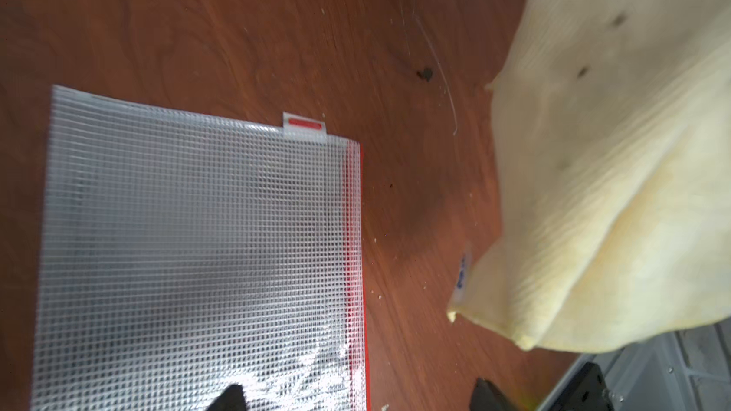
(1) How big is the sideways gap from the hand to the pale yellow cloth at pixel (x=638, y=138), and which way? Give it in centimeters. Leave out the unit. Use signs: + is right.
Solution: +8.0
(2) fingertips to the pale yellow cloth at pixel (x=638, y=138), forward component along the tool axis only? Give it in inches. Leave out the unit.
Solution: 0.9
